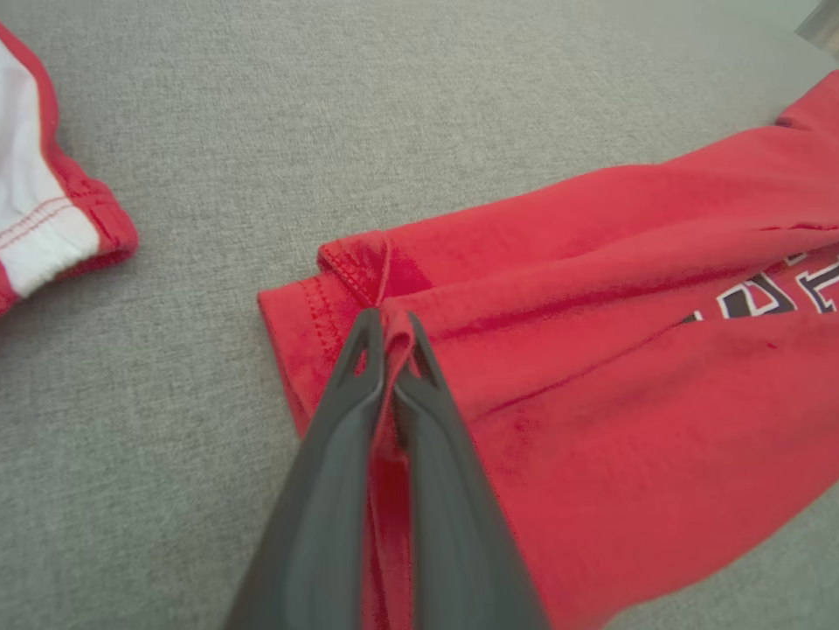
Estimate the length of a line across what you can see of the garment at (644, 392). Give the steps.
Real size ≈ 14.9 cm
Edges: (573, 178), (706, 575)
Apparent size = sqrt((706 - 573)^2 + (575 - 178)^2) = 419 px
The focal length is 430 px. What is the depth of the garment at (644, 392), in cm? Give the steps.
Depth = focal length * real size / apparent size = 430 * 14.9 / 419 = 15.3 cm
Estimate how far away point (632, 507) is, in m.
0.13
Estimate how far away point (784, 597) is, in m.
0.14
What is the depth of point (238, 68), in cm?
18.9
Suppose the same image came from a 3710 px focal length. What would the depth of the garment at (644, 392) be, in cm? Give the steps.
Depth = focal length * real size / apparent size = 3710 * 14.9 / 419 = 131.9 cm
